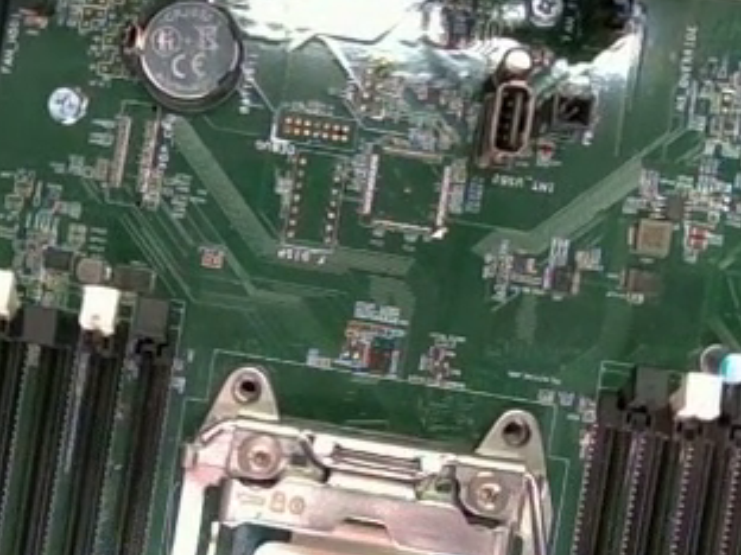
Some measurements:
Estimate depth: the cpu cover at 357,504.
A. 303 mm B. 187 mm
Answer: B
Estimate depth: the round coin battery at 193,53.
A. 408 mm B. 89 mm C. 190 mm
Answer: C
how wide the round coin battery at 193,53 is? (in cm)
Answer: 2.1 cm.
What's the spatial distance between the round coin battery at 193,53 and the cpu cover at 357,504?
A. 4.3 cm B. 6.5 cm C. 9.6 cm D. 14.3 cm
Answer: C
